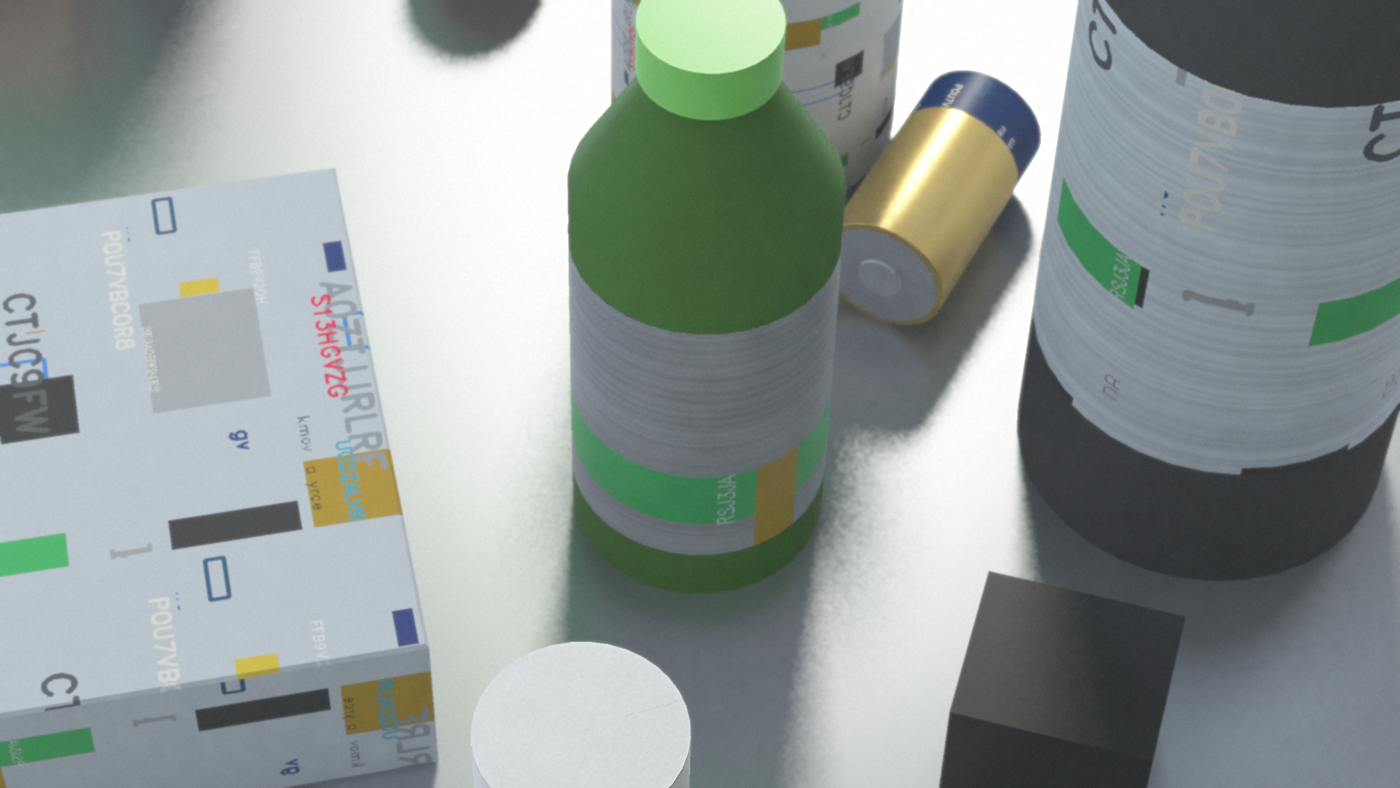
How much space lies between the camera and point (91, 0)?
0.86 meters

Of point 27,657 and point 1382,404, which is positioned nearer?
point 27,657

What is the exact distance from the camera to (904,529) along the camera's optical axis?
74.9 cm

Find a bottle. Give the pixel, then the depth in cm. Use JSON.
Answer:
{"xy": [702, 304], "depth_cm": 65.8}

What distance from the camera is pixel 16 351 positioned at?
2.363ft

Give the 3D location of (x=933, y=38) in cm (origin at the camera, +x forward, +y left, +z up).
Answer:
(85.5, -6.3, 9.5)

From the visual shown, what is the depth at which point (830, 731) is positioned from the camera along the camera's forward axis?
71.2cm

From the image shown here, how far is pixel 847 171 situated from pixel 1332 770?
201 mm

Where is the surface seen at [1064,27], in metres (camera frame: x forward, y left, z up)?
(0.859, -0.098, 0.099)

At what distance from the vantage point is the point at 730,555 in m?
0.73

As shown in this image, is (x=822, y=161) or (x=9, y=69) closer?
(x=822, y=161)

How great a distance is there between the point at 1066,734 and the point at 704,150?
0.466 feet

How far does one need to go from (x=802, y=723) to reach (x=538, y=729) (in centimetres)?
28.4

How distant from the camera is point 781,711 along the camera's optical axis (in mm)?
715

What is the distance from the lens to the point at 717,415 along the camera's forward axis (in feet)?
2.25

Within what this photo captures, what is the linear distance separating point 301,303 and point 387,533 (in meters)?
0.07

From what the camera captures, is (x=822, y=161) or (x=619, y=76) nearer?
(x=822, y=161)

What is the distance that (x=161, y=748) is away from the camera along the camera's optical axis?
67.8 cm
